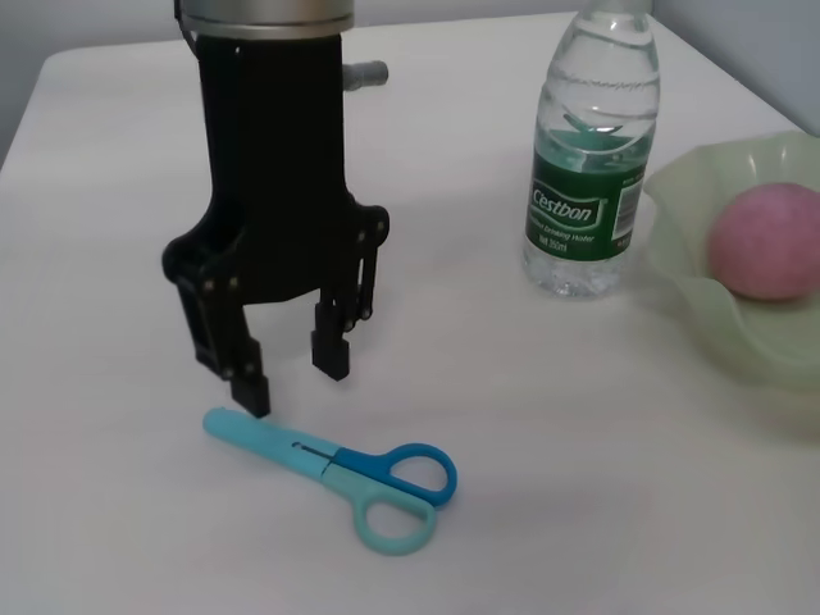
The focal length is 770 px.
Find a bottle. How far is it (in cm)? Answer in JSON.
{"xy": [602, 89], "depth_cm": 37.3}
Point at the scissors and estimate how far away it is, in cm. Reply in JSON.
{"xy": [360, 477], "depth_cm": 34.0}
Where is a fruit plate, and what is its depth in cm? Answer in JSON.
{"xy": [696, 185], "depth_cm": 45.3}
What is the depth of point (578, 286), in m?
0.437
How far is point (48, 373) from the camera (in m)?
0.396
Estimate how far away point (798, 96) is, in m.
0.621
